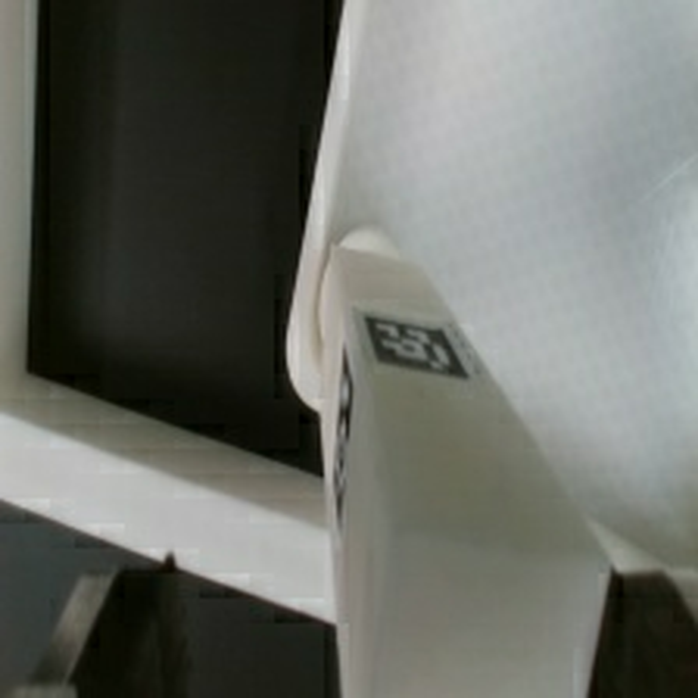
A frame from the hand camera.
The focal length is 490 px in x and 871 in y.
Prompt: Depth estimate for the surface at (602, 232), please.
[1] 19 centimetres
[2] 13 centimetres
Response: [1]

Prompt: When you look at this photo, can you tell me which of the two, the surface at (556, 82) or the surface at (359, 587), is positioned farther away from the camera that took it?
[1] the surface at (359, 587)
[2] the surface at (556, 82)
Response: [2]

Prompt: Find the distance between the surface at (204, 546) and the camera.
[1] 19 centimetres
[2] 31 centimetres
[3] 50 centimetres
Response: [1]

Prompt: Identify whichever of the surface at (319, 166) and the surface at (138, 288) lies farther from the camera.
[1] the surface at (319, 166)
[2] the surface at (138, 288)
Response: [2]

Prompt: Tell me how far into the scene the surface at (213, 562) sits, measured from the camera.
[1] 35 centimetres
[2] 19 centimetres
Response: [2]

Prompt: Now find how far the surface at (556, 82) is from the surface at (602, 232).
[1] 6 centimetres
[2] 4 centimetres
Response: [2]

